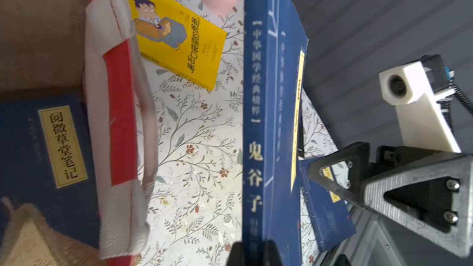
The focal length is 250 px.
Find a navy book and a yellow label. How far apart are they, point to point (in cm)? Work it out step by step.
Navy book: pixel (14, 151), depth ≈ 27.4 cm
Yellow label: pixel (56, 118), depth ≈ 30.6 cm
Gap in the image plane ≈ 3.9 cm
Depth gap = 30.6 - 27.4 = 3.2 cm
Straight-line distance = √(gap in the image plane² + depth gap²) = √(3.9² + 3.2²) = 5.0 cm
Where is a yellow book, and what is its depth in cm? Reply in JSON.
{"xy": [181, 41], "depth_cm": 49.2}
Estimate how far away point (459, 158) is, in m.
0.163
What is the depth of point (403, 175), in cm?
16.7
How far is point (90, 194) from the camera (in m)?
0.297
